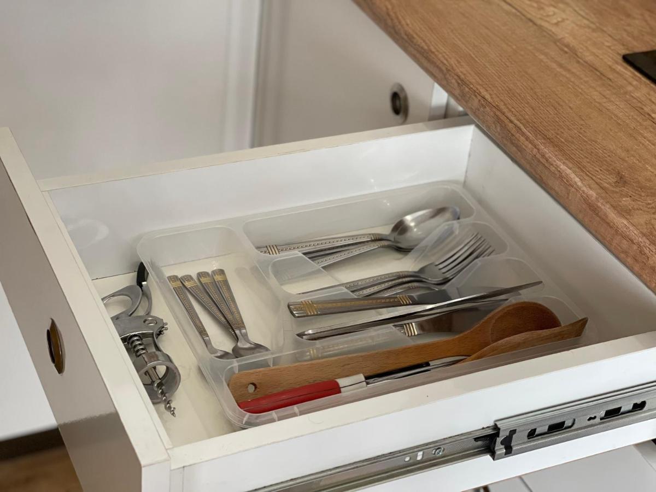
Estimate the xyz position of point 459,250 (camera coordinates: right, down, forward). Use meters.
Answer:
(0.13, 0.00, 0.77)

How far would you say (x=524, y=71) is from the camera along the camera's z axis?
0.76 metres

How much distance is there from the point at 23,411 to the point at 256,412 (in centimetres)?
91

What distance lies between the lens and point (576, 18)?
2.84 feet

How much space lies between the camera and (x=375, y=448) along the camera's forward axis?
1.61 feet

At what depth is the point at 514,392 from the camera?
51 cm

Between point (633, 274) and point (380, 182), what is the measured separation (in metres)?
0.30

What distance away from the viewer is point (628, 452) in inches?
30.0

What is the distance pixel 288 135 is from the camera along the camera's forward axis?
1398 millimetres

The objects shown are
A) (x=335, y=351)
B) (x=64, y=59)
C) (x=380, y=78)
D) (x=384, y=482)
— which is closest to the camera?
(x=384, y=482)

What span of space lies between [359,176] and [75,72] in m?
0.68

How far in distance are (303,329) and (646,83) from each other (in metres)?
0.40

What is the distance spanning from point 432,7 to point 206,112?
0.66 metres

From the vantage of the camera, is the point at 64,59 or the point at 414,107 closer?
the point at 414,107

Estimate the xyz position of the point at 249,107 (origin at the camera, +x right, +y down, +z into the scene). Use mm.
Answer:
(-150, -264, 1481)

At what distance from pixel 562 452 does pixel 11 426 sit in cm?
104

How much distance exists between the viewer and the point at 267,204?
30.8 inches

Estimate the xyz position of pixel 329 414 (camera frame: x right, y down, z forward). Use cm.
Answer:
(0, 10, 47)

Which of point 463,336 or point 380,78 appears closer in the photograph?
point 463,336

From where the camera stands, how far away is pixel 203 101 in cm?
143

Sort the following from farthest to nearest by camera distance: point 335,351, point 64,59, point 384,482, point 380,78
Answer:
point 64,59 → point 380,78 → point 335,351 → point 384,482

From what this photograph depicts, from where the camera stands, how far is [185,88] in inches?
54.8

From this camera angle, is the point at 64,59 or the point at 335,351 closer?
the point at 335,351
